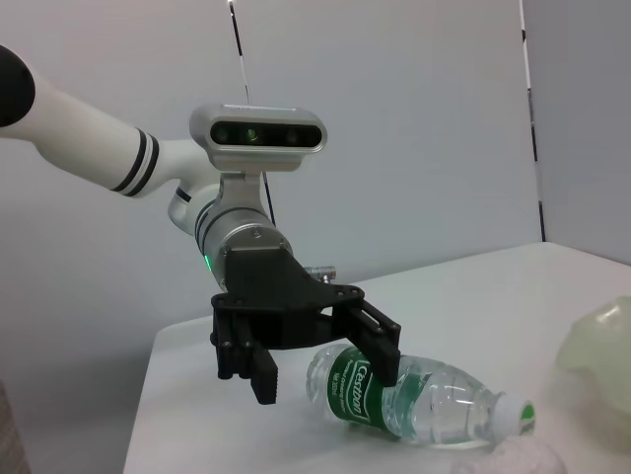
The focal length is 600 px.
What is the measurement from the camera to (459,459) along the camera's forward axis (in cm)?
42.3

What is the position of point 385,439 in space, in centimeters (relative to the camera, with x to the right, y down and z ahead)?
(4.9, 15.5, 46.3)

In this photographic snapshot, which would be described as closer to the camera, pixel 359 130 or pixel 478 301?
pixel 478 301

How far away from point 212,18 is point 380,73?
23.9 cm

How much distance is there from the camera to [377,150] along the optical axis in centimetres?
86.5

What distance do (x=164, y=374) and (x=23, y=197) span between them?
32.2 centimetres

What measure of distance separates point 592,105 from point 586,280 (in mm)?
220

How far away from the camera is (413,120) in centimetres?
86.2

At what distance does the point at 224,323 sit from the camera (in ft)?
1.119

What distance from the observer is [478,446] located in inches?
17.12

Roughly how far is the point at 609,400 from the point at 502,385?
13.7 cm

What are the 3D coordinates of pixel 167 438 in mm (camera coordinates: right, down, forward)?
(-135, 174, 524)

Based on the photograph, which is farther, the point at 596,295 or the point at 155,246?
the point at 155,246

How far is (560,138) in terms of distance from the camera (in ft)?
2.722

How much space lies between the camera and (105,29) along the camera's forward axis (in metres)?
0.781

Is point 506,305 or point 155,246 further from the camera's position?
point 155,246

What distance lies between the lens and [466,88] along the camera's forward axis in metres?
0.862

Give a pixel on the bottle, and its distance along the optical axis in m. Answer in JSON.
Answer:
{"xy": [414, 398], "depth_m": 0.432}
